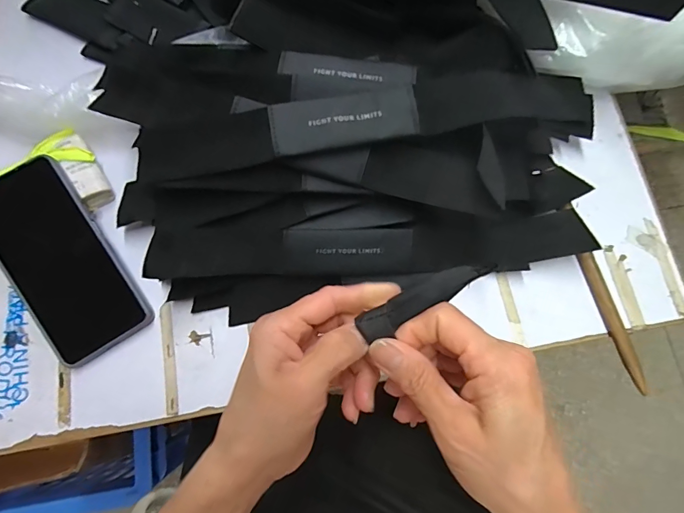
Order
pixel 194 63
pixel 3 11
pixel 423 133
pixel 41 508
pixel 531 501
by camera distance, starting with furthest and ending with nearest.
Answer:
pixel 41 508 > pixel 3 11 > pixel 194 63 > pixel 423 133 > pixel 531 501

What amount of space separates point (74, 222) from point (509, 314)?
379mm

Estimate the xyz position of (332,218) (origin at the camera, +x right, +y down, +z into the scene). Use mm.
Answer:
(-8, -31, 316)

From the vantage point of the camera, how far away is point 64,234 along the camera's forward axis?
1.070ft

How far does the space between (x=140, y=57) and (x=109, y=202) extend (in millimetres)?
129

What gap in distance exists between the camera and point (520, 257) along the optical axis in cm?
33.4

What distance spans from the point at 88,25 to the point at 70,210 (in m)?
0.206

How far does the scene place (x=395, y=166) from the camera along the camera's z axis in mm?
285

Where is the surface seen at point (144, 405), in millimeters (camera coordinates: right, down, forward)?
(-159, 120, 311)

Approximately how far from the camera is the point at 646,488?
3.764 ft

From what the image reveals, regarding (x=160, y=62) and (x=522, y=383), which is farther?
(x=160, y=62)

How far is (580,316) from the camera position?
0.338 meters

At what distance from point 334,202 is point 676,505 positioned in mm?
1429

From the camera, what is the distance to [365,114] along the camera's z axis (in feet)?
0.901

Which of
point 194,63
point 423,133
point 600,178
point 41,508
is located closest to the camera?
point 423,133

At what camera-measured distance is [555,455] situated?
17.5cm

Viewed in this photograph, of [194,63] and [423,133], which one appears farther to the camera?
[194,63]

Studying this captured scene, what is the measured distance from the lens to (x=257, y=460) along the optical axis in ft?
0.660

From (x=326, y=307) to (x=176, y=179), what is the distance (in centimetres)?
14.9

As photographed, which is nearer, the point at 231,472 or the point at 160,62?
the point at 231,472

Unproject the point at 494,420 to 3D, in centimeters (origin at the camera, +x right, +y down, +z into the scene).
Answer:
(6.9, 7.4, 17.6)

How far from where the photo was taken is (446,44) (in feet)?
1.046

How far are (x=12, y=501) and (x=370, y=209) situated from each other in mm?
681
